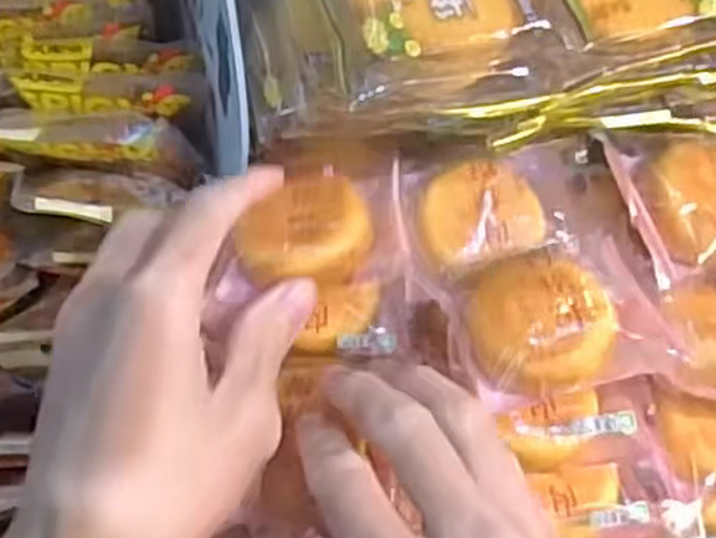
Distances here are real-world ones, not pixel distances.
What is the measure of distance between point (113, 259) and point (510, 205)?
158mm

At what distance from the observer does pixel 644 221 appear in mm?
376

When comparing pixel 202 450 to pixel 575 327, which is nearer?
pixel 202 450

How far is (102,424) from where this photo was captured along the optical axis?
0.952 ft

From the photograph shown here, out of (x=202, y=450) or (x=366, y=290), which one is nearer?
(x=202, y=450)

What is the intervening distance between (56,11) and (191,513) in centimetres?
25.7

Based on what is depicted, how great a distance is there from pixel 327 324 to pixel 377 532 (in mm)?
128

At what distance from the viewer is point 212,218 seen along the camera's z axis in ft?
1.062

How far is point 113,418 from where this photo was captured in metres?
0.291

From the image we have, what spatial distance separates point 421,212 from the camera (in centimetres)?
39.2

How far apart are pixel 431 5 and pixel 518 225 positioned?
11.0cm

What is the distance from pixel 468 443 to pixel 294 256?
0.096m

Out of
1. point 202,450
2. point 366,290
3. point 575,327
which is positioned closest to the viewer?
point 202,450

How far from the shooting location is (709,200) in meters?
0.392

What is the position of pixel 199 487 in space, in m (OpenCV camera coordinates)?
(-0.049, 0.067, 0.296)

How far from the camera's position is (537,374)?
1.121ft

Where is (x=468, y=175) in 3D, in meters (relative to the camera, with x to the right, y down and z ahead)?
(0.045, -0.038, 0.389)

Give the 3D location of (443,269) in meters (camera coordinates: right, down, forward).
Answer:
(0.034, 0.000, 0.381)

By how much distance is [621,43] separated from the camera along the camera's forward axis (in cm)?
33.7

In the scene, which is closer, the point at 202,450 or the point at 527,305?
the point at 202,450

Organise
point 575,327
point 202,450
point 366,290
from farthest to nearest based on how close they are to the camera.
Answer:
point 366,290 → point 575,327 → point 202,450

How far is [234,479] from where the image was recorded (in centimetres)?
30.3

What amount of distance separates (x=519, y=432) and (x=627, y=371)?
0.044 metres
